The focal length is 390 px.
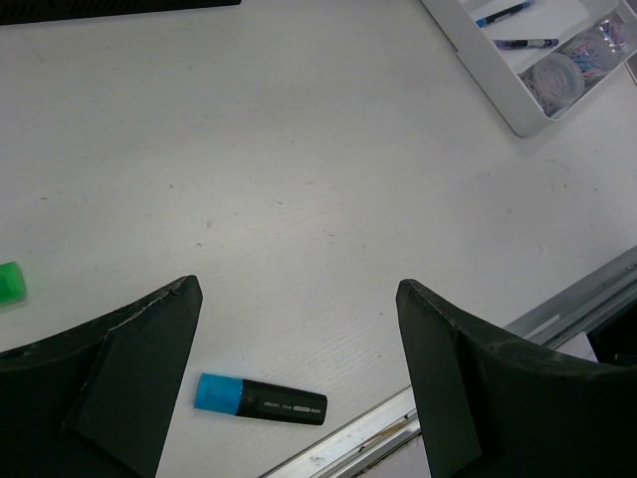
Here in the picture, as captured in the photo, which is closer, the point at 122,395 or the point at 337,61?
the point at 122,395

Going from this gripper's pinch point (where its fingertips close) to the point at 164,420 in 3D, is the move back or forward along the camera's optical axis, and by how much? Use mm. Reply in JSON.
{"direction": "back", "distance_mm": 31}

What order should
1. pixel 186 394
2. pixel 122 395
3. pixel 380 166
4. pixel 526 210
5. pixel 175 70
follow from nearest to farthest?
1. pixel 122 395
2. pixel 186 394
3. pixel 175 70
4. pixel 380 166
5. pixel 526 210

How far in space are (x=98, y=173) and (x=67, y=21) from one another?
14.1 centimetres

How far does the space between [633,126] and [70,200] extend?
0.691m

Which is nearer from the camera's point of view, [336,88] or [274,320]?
[274,320]

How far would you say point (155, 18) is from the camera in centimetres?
35.9

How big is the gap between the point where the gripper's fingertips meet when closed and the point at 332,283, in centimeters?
20.9

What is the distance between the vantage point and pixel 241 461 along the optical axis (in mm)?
301

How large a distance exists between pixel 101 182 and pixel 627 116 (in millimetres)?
664

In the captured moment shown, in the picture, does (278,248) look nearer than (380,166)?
Yes

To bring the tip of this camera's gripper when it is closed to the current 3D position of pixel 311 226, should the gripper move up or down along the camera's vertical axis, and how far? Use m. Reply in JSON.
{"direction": "up", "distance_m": 0.032}

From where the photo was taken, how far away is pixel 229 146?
35.4cm

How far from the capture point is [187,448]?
29.2 centimetres

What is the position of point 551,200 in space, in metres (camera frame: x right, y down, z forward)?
(0.287, -0.050, 0.461)

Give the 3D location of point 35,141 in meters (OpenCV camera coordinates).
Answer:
(-0.218, -0.080, 0.305)

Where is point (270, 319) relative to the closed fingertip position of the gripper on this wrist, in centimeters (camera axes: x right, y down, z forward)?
(-2.9, 4.8, 18.2)

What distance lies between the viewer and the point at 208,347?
0.312 m

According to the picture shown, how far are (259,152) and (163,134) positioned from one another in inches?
3.32

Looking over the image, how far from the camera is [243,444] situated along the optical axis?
0.304 metres

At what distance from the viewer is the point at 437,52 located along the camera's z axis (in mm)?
458

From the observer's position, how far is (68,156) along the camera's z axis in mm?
310

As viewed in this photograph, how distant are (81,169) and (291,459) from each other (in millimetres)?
288

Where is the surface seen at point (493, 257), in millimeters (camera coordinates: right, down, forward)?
(195, 16, 417)

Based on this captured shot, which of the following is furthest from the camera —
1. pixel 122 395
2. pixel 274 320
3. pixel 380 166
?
pixel 380 166

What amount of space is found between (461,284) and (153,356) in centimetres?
35.0

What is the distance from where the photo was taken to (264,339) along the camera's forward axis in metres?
0.327
